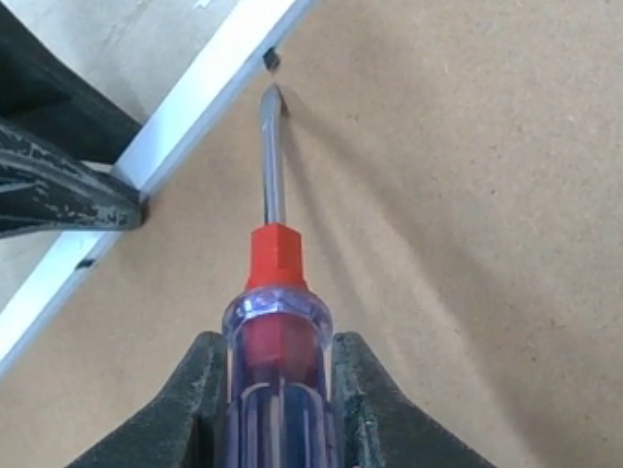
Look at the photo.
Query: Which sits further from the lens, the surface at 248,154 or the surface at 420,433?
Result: The surface at 248,154 is the farther one.
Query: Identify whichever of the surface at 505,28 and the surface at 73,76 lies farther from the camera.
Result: It would be the surface at 73,76.
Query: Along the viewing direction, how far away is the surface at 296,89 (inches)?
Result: Around 8.4 inches.
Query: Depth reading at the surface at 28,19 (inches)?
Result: That's 12.7 inches.
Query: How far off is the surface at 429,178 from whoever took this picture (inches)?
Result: The camera is 7.3 inches from the surface at 429,178.
